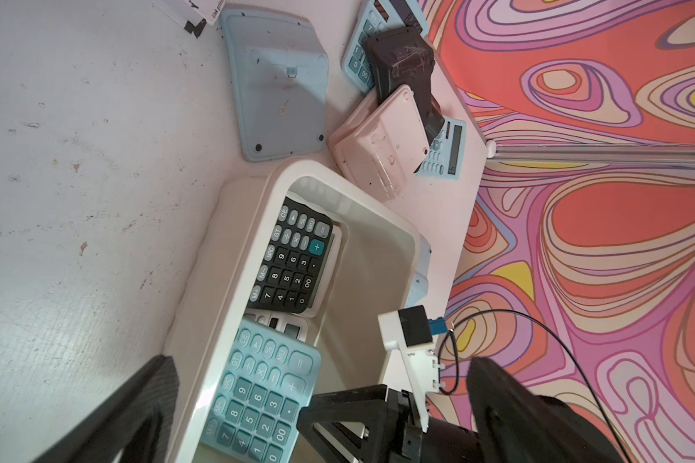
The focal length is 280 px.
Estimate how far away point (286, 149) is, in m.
0.34
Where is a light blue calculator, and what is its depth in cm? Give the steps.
Pixel: (441, 165)
Edges: (436, 176), (451, 118)
Size in the image = √((451 − 436)² + (176 − 118)²) = 60 px
True size ≈ 11.8 cm
Depth = focal length × true size ÷ size in the image = 280 × 11.8 ÷ 60 = 55.1 cm
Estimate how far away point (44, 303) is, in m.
0.22
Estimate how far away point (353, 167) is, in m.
0.39
